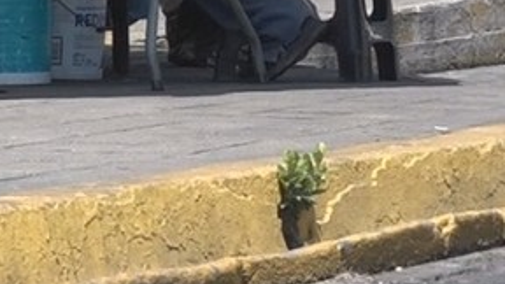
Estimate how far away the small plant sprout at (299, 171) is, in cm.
1285.2
